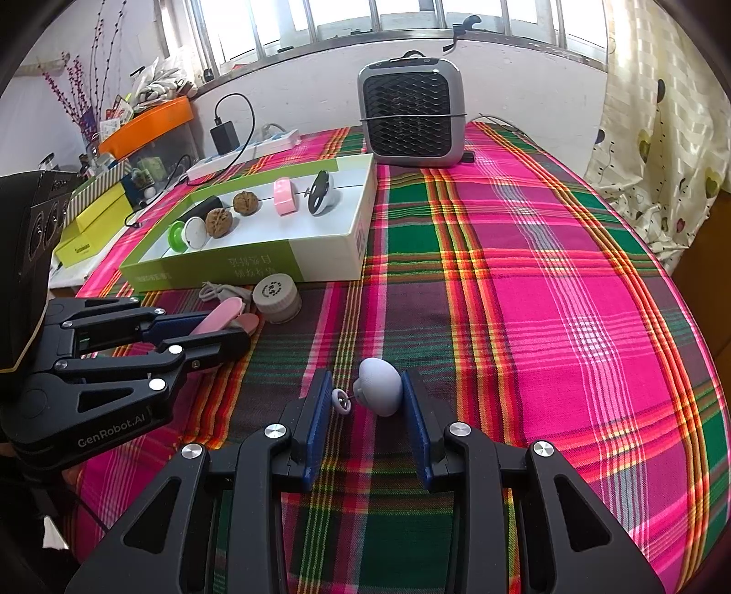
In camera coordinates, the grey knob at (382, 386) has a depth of 0.106 meters.
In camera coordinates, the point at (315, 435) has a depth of 0.079 meters.
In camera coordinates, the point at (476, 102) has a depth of 0.447 meters.
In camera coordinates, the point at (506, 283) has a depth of 0.158 meters.
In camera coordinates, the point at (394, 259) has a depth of 0.187 meters.
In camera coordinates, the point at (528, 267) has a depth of 0.164 meters.
